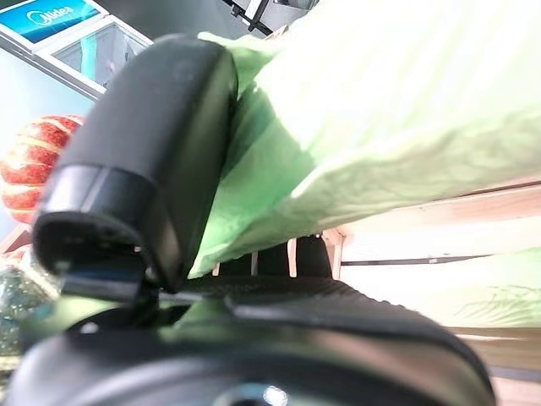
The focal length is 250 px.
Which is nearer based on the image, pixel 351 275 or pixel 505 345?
pixel 505 345

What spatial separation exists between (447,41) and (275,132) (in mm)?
55

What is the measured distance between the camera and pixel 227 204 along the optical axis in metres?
0.102

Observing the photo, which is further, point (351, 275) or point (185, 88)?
point (351, 275)

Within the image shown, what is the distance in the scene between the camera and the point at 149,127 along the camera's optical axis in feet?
0.201

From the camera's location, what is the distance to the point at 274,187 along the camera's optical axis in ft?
0.306

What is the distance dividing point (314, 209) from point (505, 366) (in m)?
0.365

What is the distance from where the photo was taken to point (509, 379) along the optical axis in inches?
10.46

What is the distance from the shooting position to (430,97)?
0.241ft

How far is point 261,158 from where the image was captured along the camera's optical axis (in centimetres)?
9.4

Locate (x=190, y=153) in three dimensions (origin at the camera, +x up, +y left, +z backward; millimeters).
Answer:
(13, 15, -66)

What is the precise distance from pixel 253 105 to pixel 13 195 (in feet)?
1.485

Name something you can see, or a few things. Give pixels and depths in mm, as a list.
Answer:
- leaves (363,127): 80 mm

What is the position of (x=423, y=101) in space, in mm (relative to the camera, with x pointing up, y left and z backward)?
(30, -51, -74)

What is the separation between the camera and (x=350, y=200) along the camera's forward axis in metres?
0.089

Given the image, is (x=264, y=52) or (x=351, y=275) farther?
(x=351, y=275)

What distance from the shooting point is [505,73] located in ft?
0.218
